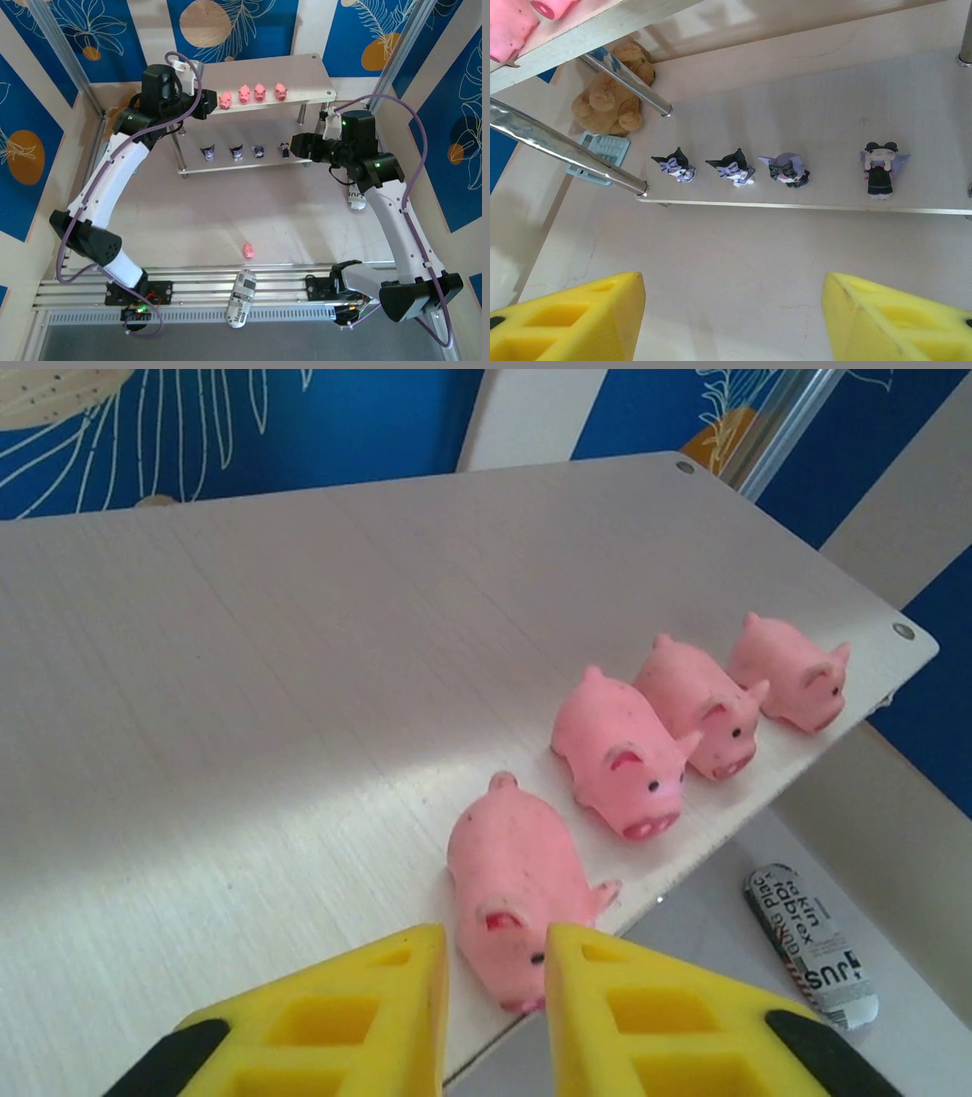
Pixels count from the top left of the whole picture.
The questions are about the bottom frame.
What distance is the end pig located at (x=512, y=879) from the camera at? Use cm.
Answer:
12.4 cm
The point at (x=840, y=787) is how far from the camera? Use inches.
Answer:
28.3 in
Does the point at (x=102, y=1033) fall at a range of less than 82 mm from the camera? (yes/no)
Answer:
no
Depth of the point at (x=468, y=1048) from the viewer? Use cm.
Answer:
12.3 cm
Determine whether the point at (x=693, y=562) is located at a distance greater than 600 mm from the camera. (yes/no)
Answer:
no
